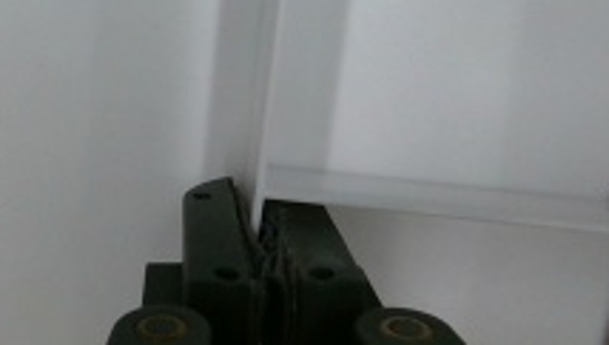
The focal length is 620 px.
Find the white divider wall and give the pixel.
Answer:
[251, 32]

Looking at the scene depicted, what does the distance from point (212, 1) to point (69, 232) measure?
73mm

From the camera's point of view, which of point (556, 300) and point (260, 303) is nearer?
point (260, 303)

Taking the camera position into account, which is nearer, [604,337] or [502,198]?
[502,198]

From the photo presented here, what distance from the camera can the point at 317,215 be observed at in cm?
11.4

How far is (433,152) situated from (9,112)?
0.374 feet

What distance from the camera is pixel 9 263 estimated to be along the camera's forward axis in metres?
0.16

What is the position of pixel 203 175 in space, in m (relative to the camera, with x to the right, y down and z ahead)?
(-0.027, 0.001, 0.164)

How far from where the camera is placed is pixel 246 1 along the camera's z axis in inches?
6.19

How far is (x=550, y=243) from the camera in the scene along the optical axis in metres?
0.18

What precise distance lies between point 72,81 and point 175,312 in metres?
0.10

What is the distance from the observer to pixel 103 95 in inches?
6.25

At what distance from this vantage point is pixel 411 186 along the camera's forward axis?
0.532ft

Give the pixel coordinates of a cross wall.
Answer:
[519,206]

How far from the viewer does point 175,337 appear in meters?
0.07

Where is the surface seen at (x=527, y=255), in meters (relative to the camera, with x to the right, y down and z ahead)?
(0.061, 0.023, 0.184)

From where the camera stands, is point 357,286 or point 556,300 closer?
point 357,286

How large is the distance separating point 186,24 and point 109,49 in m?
0.02

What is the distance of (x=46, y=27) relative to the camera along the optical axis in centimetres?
15.5
